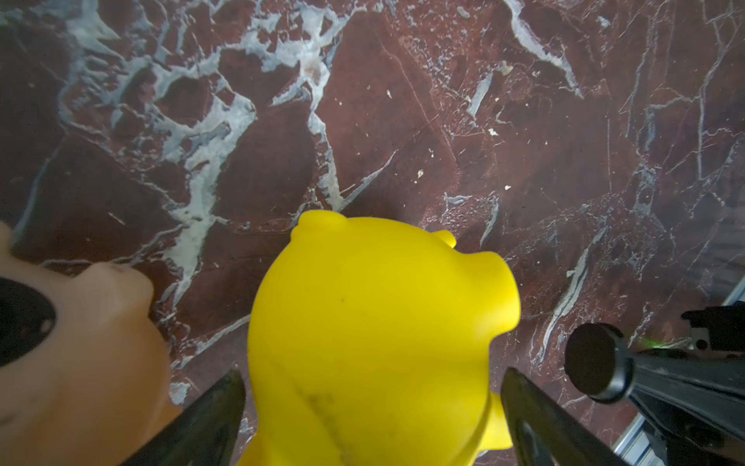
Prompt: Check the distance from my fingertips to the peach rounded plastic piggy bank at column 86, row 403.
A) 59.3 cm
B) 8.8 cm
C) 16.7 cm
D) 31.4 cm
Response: B) 8.8 cm

